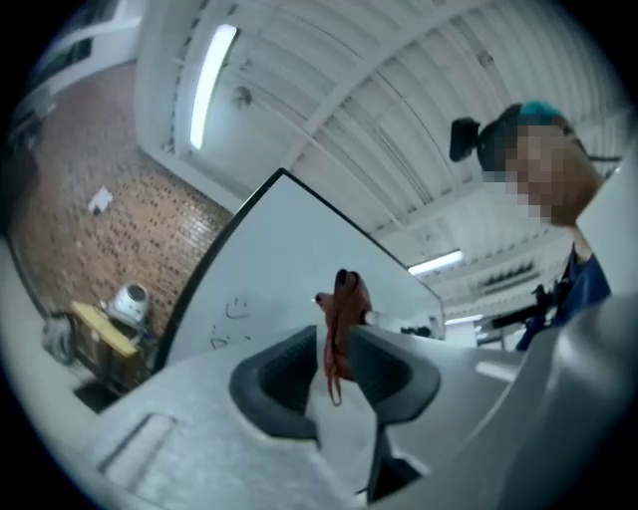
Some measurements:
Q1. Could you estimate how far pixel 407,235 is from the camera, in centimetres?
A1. 195 centimetres.

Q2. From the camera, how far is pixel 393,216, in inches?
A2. 63 inches.

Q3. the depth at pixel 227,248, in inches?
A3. 10 inches.

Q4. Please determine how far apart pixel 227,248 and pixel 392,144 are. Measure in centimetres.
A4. 152 centimetres.

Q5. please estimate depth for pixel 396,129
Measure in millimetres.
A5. 1021 millimetres.

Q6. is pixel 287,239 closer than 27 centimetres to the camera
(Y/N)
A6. N.

